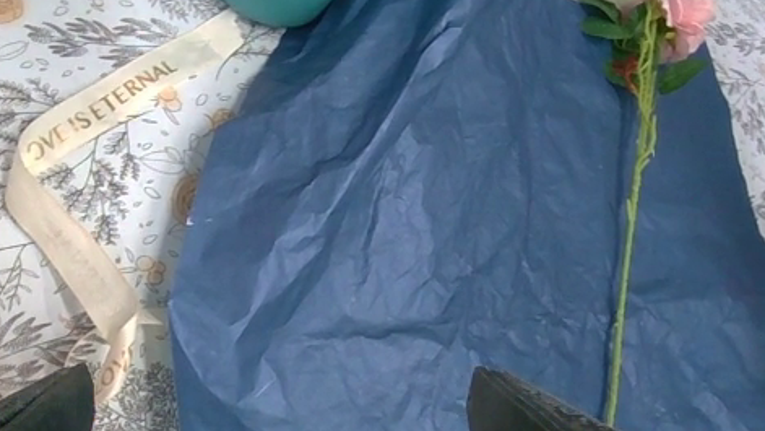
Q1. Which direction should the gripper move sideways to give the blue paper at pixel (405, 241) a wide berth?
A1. left

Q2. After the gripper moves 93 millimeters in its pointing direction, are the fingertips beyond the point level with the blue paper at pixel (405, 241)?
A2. no

